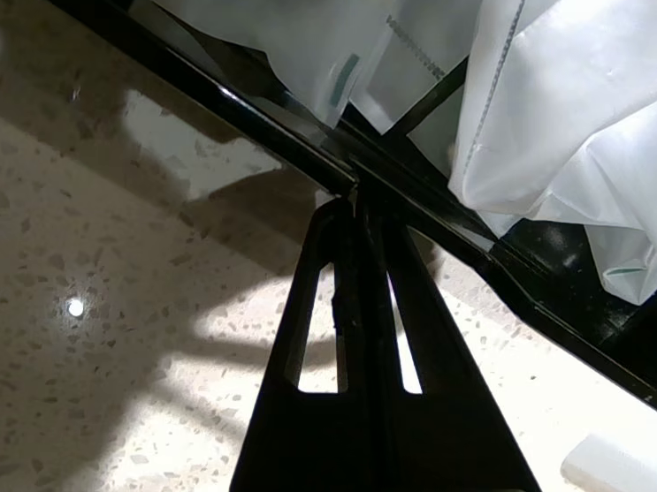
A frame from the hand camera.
Say whether the point at [565, 232] is located less than 30 cm from the camera that shot this.
yes

What's the camera depth reading for the point at [525, 265] (centimetres)? Round it. Reply in plain English.
Approximately 16 cm.

Any idea how far the point at [274, 224] is from the point at [111, 359] (centimetres)? Round it. Reply in plain English.
6 cm or so.

I need the actual distance from the point at [565, 232] to the point at [110, 132], not the on-screen one. Measure in centimetres. Round it. Reply in plain English.
approx 12 cm

So which is further, the point at [183, 395] or the point at [110, 132]? Reply in plain English.
The point at [183, 395] is the more distant one.

Calculate the distance from the point at [570, 316] to the point at [183, 395]. Measure in centimetres. Round it. Reply in plain English.
Somewhere around 11 cm.

Estimate how far from the lens the point at [274, 224] is. Measure in centimetres. Round it. Reply in plain English.
It's about 16 cm away.

What's the distance to the point at [570, 316] from the camera position (centimetres)? Round it. Reply in plain English.
About 16 cm from the camera.

